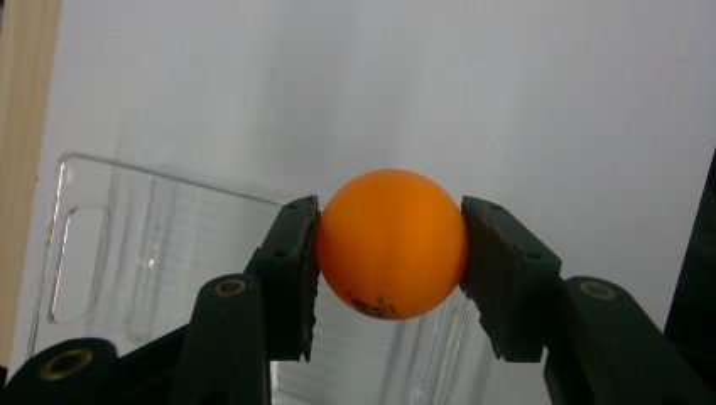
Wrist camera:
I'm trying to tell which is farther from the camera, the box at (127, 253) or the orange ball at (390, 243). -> The box.
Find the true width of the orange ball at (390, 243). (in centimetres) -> 3.4 cm.
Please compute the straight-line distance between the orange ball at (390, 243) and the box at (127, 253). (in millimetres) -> 324 mm.
